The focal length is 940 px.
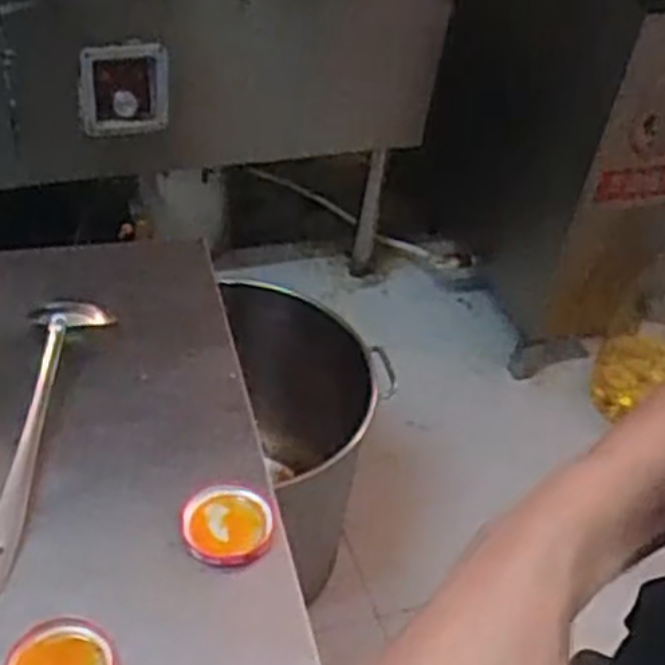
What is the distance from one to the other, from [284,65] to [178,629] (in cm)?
124.3

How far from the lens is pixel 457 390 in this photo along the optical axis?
185.8cm

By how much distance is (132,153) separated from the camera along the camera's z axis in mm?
1647

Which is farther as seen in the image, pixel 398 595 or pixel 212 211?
pixel 212 211

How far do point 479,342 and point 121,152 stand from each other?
0.854 m

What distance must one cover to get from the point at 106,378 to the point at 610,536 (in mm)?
501

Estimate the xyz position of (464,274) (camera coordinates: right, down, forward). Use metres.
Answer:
(0.284, -0.125, 2.032)

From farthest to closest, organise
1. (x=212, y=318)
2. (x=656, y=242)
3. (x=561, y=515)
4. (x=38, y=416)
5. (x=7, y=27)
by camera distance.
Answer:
(x=656, y=242)
(x=7, y=27)
(x=212, y=318)
(x=38, y=416)
(x=561, y=515)

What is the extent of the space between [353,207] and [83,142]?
0.926 m

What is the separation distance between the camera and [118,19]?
1413 mm

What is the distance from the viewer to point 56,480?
667 mm

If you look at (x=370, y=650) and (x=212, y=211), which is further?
(x=212, y=211)

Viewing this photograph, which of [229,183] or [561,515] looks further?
[229,183]

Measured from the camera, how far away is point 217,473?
0.687m

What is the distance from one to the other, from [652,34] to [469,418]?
2.474 ft

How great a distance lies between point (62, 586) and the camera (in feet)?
1.970

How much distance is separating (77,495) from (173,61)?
103.1 centimetres

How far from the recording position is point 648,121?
159.0 cm

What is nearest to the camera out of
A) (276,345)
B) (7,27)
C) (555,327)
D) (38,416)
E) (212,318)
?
(38,416)

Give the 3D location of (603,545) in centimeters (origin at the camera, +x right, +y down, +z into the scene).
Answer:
(9.1, 7.1, 31.3)

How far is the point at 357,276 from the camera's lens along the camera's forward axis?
6.862 feet

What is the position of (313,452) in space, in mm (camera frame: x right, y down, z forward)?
(-35, 217, 1691)

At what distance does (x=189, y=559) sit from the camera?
632mm
